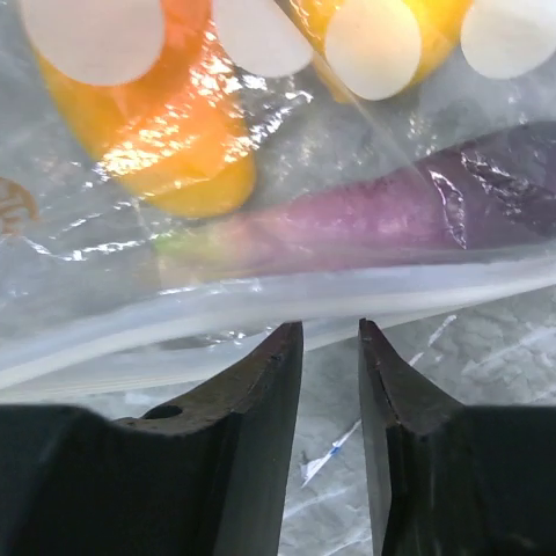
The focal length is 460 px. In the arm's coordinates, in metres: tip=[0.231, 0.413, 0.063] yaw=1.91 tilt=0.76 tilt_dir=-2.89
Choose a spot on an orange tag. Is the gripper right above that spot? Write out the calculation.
Orange tag: pixel (0, 205)
Where the gripper would land: (325, 310)
Gap right in the image ≈ -0.131 m
Gap up in the image ≈ 0.042 m
Image right, in the arm's axes = (cos(yaw), sin(yaw)) = (cos(1.91), sin(1.91)) = (-0.333, 0.943)
Image up, in the arm's axes = (-sin(yaw), cos(yaw)) = (-0.943, -0.333)
Move = gap right × image right + gap up × image up = -0.131 × (-0.333, 0.943) + 0.042 × (-0.943, -0.333) = (0.004, -0.138) m
Goal = tip + move = (0.231, 0.413) + (0.004, -0.138) = (0.235, 0.275) m
Distance to move = √(0.004² + (-0.138)²) = 0.138 m
Lined up (within 0.02 m)? 0.138 ≥ 0.02, so no
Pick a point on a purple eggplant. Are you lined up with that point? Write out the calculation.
Purple eggplant: pixel (514, 185)
Where the gripper would land: (325, 310)
Gap right in the image ≈ 0.066 m
Gap up in the image ≈ 0.049 m
Image right, in the arm's axes = (cos(yaw), sin(yaw)) = (cos(1.91), sin(1.91)) = (-0.333, 0.943)
Image up, in the arm's axes = (-sin(yaw), cos(yaw)) = (-0.943, -0.333)
Move = gap right × image right + gap up × image up = 0.066 × (-0.333, 0.943) + 0.049 × (-0.943, -0.333) = (-0.068, 0.046) m
Goal = tip + move = (0.231, 0.413) + (-0.068, 0.046) = (0.163, 0.459) m
Distance to move = √((-0.068)² + 0.046²) = 0.082 m
Lined up (within 0.02 m)? 0.082 ≥ 0.02, so no
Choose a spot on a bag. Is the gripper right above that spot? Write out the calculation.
Bag: pixel (211, 173)
Where the gripper would land: (325, 310)
Gap right in the image ≈ -0.040 m
Gap up in the image ≈ 0.052 m
Image right, in the arm's axes = (cos(yaw), sin(yaw)) = (cos(1.91), sin(1.91)) = (-0.333, 0.943)
Image up, in the arm's axes = (-sin(yaw), cos(yaw)) = (-0.943, -0.333)
Move = gap right × image right + gap up × image up = -0.040 × (-0.333, 0.943) + 0.052 × (-0.943, -0.333) = (-0.036, -0.055) m
Goal = tip + move = (0.231, 0.413) + (-0.036, -0.055) = (0.195, 0.358) m
Distance to move = √((-0.036)² + (-0.055)²) = 0.066 m
Lined up (within 0.02 m)? 0.066 ≥ 0.02, so no
